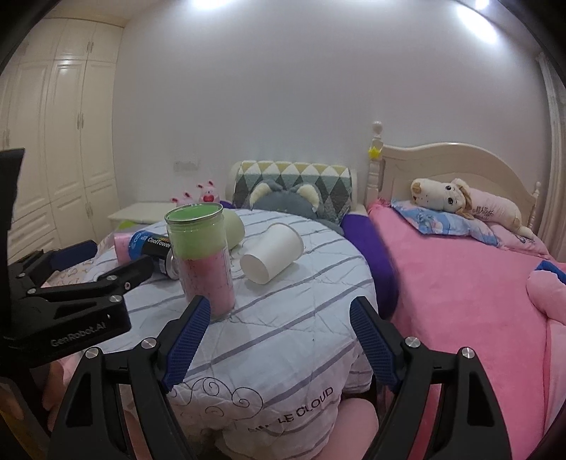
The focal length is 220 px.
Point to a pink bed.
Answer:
(477, 289)

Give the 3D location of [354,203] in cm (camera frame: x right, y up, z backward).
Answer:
(40.7, 20.6, -112.1)

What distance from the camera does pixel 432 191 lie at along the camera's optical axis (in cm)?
93.4

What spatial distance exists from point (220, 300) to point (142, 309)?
0.120m

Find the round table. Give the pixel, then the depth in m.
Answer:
(290, 318), 0.255 m

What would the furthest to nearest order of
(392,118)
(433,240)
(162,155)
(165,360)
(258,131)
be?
1. (162,155)
2. (258,131)
3. (392,118)
4. (433,240)
5. (165,360)

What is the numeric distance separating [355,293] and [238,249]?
9.05 inches

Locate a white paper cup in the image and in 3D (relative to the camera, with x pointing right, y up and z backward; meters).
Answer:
(272, 253), at (-0.009, -0.016, -0.309)

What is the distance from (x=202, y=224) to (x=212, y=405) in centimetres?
18.0

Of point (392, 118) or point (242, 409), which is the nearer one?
point (242, 409)

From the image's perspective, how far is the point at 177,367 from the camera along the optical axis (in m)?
0.069

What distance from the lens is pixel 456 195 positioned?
89.2 centimetres

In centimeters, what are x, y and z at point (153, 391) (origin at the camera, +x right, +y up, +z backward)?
(-3.9, -4.6, -4.8)

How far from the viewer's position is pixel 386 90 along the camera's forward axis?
94.4cm

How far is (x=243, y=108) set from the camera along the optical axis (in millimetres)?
1187

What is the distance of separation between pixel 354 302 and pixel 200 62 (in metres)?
1.707

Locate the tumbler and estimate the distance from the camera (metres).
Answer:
(203, 265), 0.224 metres

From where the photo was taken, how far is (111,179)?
62.78 inches

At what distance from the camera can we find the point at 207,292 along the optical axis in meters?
0.236

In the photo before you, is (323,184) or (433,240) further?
(323,184)

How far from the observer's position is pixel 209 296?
23.9 centimetres
